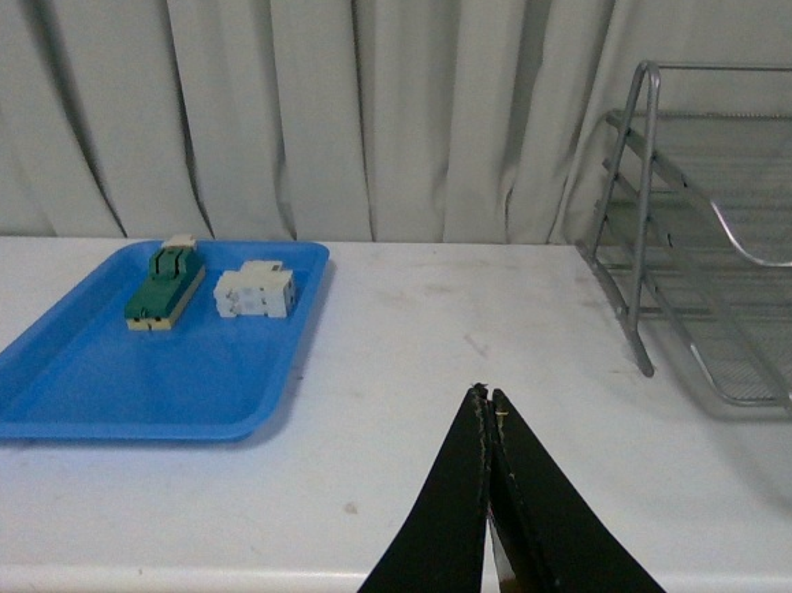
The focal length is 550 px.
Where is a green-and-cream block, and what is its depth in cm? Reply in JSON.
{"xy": [166, 286], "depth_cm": 58.5}
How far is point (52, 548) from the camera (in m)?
0.354
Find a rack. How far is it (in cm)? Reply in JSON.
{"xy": [731, 231], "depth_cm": 39.2}
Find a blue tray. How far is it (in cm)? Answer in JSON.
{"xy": [74, 387], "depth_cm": 48.9}
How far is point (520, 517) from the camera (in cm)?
7.0
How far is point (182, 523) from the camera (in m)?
0.370
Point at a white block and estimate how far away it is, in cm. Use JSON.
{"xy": [255, 293], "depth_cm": 57.2}
